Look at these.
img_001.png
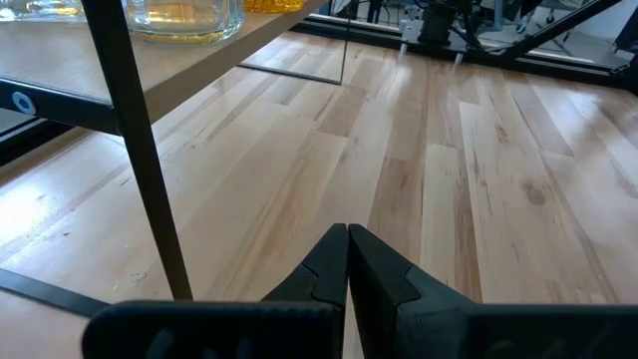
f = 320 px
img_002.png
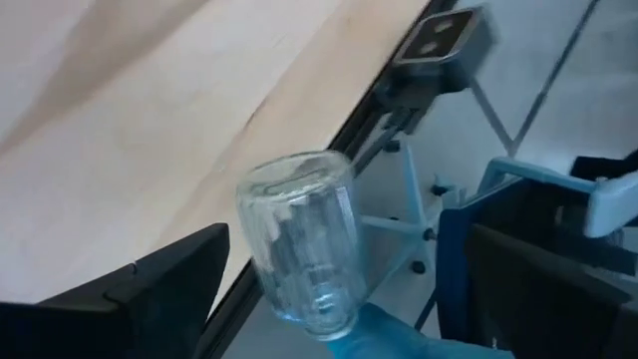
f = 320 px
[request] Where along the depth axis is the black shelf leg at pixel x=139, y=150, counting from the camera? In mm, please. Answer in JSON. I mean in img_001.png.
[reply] {"result_mm": 96}
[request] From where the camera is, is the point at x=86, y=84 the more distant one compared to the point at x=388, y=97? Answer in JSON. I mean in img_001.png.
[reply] {"result": false}
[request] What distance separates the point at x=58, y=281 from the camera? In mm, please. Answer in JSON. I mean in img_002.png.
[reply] {"result_mm": 145}
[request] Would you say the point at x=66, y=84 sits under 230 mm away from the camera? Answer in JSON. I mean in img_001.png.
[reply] {"result": true}
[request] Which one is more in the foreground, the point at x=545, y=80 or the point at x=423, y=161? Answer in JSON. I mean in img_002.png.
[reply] {"result": "point at x=423, y=161"}
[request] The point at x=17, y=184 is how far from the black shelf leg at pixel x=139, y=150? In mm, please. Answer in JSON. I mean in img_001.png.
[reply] {"result_mm": 260}
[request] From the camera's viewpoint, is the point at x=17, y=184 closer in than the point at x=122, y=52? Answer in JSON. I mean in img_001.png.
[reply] {"result": false}
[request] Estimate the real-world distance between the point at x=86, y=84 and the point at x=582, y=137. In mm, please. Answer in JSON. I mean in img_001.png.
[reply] {"result_mm": 530}
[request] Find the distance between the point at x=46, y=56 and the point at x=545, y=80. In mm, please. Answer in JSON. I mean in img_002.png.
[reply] {"result_mm": 2595}
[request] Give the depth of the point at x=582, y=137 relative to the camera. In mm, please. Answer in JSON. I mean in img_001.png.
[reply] {"result_mm": 423}
